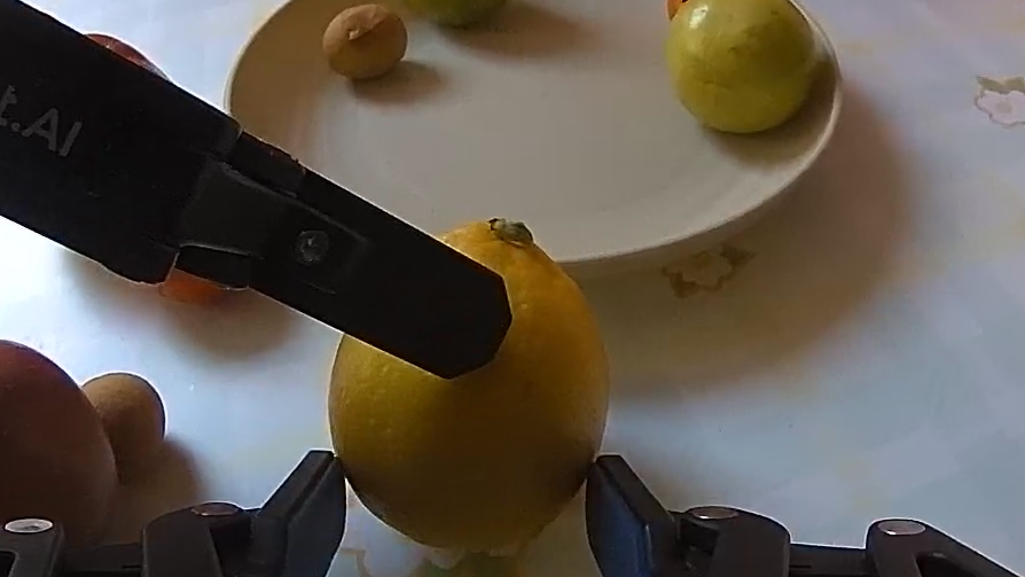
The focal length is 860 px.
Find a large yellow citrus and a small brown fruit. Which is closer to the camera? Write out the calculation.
Large yellow citrus: at (470, 461), depth ≈ 13.2 cm
Small brown fruit: at (368, 37), depth ≈ 28.4 cm
Comparison: 13.2 < 28.4
Closer: large yellow citrus
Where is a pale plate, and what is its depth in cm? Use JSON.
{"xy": [547, 114], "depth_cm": 27.7}
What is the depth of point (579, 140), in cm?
26.6
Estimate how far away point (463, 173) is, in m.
0.260
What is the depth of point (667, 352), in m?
0.213
